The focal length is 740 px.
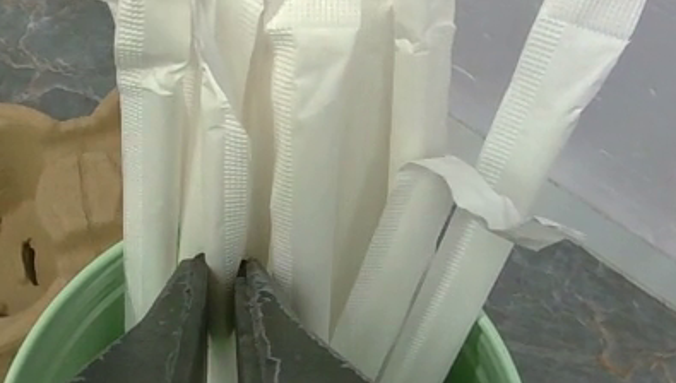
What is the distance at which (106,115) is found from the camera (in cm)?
27.3

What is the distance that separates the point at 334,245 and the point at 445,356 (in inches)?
1.22

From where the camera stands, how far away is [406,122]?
0.141 metres

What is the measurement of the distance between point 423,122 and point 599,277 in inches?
8.68

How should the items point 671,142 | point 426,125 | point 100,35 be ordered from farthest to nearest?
point 100,35
point 671,142
point 426,125

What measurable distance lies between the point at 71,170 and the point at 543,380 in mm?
202

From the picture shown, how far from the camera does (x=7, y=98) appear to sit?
363mm

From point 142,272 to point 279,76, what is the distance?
0.155 ft

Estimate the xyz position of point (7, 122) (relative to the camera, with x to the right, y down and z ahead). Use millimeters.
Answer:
(-126, -27, 267)

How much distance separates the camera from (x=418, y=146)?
143 millimetres

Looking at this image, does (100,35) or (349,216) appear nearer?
(349,216)

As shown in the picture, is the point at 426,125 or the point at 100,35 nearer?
the point at 426,125

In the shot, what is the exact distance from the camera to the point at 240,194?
0.132 m

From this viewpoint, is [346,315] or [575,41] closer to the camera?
[575,41]

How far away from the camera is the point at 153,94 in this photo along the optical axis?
127 mm

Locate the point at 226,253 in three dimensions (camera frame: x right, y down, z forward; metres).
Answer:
(-0.021, 0.011, 0.134)

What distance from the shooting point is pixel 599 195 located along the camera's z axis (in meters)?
0.356

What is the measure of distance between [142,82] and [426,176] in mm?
56

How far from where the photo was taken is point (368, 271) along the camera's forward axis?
151 mm

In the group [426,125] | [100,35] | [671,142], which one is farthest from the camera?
[100,35]

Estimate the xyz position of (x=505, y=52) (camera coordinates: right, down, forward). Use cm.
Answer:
(7.2, -6.1, 33.8)

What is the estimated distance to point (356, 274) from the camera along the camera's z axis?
155 mm

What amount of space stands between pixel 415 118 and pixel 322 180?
21mm
